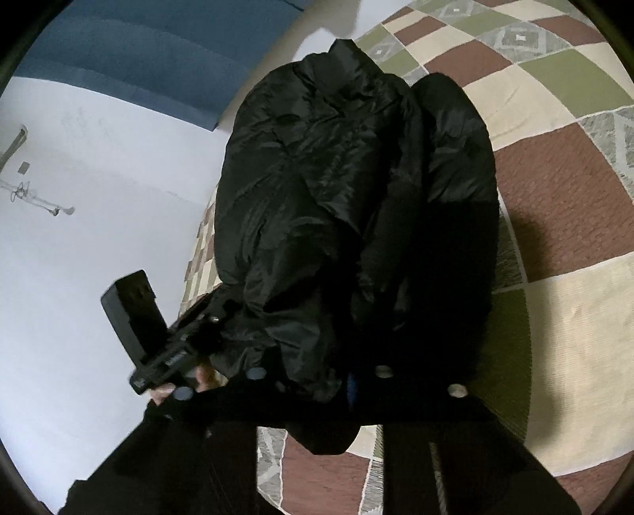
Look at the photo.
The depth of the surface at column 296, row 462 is 20.8 cm.
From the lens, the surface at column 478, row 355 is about 12.9 cm away.
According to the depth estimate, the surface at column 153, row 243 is 110.2 cm from the camera.
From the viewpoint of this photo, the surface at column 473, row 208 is 14.6 cm away.
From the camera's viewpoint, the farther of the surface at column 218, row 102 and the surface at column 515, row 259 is the surface at column 218, row 102.
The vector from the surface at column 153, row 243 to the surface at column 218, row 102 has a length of 85.5 cm.
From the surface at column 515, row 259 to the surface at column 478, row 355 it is 6.9 cm.
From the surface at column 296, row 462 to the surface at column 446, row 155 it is 33.6 cm.
